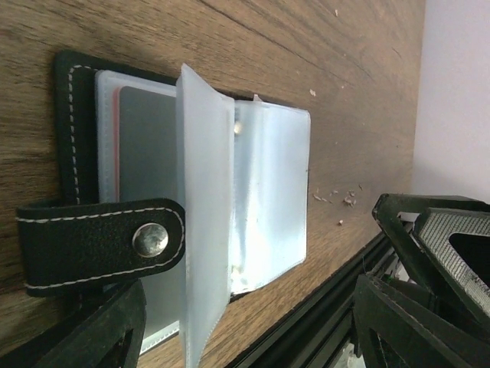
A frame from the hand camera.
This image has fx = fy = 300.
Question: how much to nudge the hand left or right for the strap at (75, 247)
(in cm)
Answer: Something like 4.3 centimeters to the left.

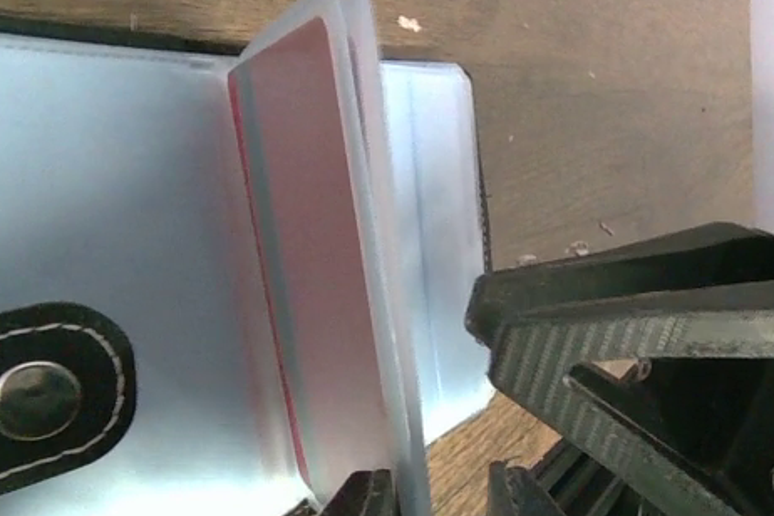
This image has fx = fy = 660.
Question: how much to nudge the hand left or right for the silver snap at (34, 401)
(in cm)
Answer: Something like 5.0 centimeters to the left.

